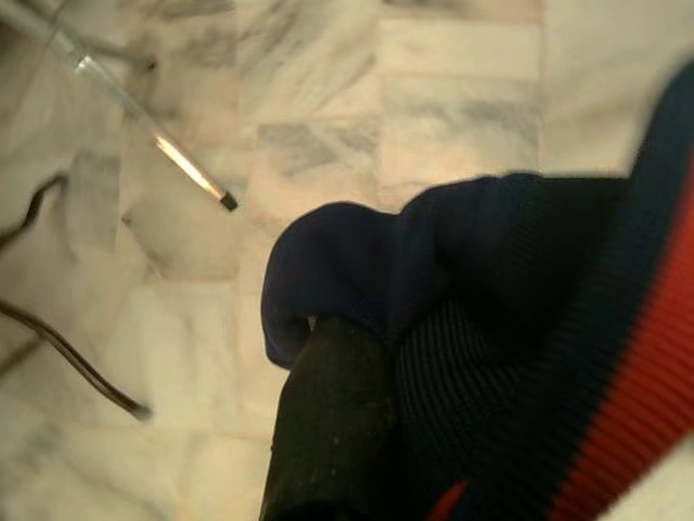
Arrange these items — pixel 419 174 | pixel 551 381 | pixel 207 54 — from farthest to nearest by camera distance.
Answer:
pixel 207 54, pixel 419 174, pixel 551 381

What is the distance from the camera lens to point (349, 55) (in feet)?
2.748

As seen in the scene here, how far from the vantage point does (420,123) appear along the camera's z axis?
30.38 inches

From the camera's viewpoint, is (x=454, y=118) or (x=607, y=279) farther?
(x=454, y=118)

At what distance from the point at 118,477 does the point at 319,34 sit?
927mm

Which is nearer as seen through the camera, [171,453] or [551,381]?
[551,381]

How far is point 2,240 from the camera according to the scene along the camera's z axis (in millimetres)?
731

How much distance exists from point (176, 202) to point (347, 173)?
0.358 metres

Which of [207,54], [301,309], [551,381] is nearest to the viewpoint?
[551,381]

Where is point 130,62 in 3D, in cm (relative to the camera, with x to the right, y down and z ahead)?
(-44.1, -40.7, 86.9)

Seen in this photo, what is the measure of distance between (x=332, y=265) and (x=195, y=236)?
32.33 inches

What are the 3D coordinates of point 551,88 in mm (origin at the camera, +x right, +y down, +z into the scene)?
(338, -294, 724)

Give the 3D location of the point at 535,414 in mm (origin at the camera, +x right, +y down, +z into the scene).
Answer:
(26, 21, 61)

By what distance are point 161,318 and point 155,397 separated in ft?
0.479

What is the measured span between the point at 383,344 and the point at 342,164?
748mm

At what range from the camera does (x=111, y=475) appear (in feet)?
2.620

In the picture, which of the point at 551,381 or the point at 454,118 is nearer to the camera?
the point at 551,381

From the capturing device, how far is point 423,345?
0.067 meters

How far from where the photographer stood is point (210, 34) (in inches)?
37.17

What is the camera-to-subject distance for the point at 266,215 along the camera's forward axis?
81.7 cm

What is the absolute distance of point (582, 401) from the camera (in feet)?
0.190

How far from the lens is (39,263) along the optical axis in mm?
930

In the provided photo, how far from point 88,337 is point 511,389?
38.26 inches
